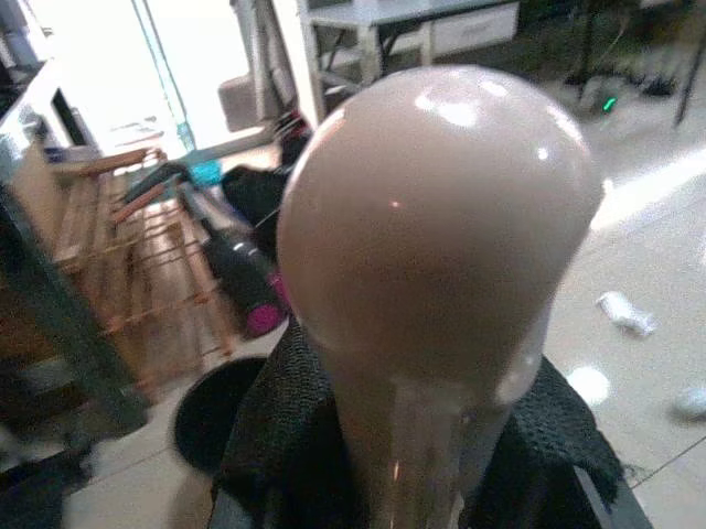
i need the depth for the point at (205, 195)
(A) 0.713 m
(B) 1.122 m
B

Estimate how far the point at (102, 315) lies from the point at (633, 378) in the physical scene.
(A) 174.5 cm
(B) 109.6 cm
B

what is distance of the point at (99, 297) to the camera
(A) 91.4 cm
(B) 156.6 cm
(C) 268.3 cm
A

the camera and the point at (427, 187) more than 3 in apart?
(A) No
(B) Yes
A

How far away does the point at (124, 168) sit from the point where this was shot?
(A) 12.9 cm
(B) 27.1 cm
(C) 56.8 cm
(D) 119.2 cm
D

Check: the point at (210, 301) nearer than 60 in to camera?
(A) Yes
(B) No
A

